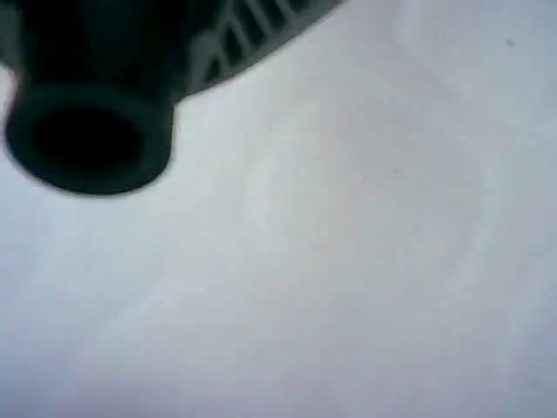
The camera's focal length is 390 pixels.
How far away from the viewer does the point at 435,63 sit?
17.1 cm.
